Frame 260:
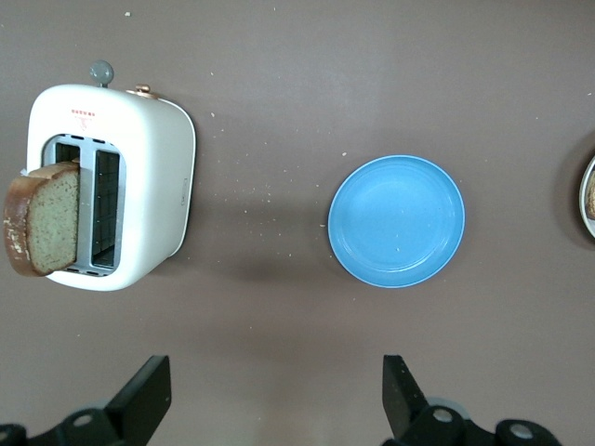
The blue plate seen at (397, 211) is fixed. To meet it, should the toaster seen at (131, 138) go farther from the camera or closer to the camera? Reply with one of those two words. Farther
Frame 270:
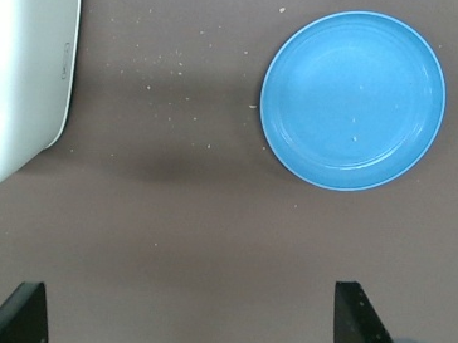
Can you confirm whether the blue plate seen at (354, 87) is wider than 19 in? No
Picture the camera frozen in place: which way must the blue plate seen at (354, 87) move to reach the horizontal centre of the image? Left
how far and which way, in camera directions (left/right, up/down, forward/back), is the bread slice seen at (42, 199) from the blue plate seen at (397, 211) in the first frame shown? Left by 15.0 in, up by 0.1 in, back by 8.2 in
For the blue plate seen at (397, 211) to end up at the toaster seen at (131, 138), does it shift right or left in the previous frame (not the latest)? Left
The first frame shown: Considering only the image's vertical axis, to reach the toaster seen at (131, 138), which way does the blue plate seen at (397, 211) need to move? Up
